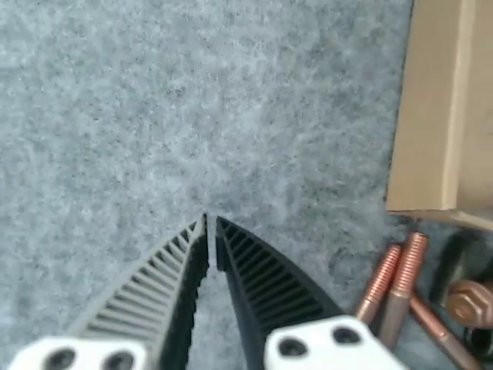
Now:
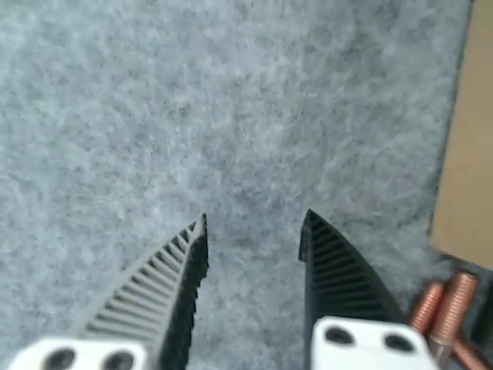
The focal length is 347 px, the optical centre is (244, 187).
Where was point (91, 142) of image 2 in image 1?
[99, 112]
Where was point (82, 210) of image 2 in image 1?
[86, 172]
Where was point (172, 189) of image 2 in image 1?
[166, 156]
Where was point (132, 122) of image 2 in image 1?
[136, 98]
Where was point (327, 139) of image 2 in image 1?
[298, 119]
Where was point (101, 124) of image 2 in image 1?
[109, 99]
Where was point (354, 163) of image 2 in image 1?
[321, 141]
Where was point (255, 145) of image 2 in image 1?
[238, 122]
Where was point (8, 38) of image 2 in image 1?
[37, 28]
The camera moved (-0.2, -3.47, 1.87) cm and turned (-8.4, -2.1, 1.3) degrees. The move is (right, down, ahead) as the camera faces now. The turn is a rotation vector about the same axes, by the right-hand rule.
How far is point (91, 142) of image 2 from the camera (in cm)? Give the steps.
Same point in image 1: (99, 112)
Lens distortion: small
With the camera's turn undone = (99, 112) rotated by (8.4, 2.1, -1.3) degrees = (106, 62)
Disparity in y = 62 − 142 = -80 px
Pixels from centre = 62 − 187 = -125 px
Depth = (focal length × move down − pixels from centre × move ahead) ÷ disparity = (347 × (-3.47) − (-125) × 1.87) ÷ (-80) = (-1204.09 − (-233.75)) ÷ (-80) = -970.34 ÷ (-80) = 12.1 cm
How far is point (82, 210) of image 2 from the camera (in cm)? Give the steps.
Same point in image 1: (86, 172)
Lens distortion: small
With the camera's turn undone = (86, 172) rotated by (8.4, 2.1, -1.3) degrees = (98, 124)
Disparity in y = 124 − 210 = -86 px
Pixels from centre = 124 − 187 = -63 px
Depth = (focal length × move down − pixels from centre × move ahead) ÷ disparity = (347 × (-3.47) − (-63) × 1.87) ÷ (-86) = (-1204.09 − (-117.81)) ÷ (-86) = -1086.28 ÷ (-86) = 12.6 cm
